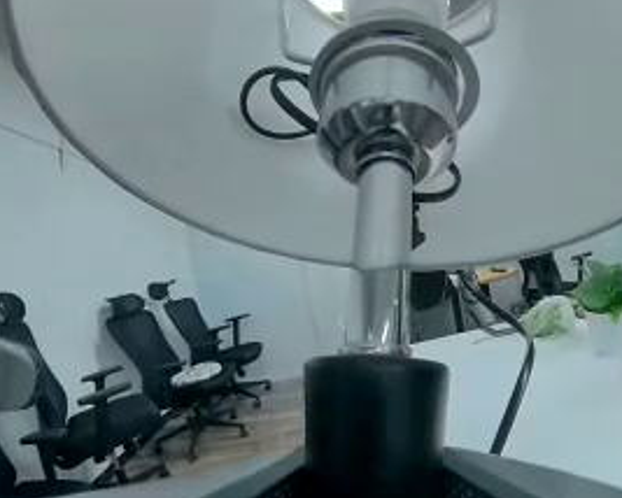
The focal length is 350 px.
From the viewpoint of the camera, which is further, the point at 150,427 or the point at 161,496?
the point at 150,427

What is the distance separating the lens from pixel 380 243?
101 millimetres

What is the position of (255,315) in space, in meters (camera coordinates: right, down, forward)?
(-0.535, 0.618, 3.320)

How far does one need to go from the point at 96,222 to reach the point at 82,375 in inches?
44.65

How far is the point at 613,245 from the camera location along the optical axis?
10.273 feet

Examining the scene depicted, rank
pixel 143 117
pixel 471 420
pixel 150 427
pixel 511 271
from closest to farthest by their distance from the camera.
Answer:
pixel 143 117 → pixel 471 420 → pixel 150 427 → pixel 511 271

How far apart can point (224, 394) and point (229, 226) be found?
286.6cm

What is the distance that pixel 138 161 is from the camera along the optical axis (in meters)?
0.15

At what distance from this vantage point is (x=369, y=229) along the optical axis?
103 mm

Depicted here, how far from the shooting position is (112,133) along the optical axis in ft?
0.46

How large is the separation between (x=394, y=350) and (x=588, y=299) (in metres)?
0.70

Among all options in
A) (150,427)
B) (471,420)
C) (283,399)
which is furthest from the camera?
(283,399)

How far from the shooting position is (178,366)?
2.33m

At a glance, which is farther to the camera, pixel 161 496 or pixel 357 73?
pixel 357 73

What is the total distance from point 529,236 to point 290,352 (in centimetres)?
329.6

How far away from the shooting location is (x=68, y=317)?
2037 millimetres

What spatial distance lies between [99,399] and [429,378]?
1.70 meters

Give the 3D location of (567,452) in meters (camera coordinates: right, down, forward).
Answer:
(0.313, 0.258, 0.325)

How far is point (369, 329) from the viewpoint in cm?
9.4

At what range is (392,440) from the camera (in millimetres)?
75

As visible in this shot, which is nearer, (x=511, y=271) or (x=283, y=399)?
(x=511, y=271)

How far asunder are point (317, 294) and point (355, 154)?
10.598ft

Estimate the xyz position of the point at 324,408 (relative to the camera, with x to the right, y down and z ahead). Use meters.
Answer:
(0.003, 0.041, 0.085)
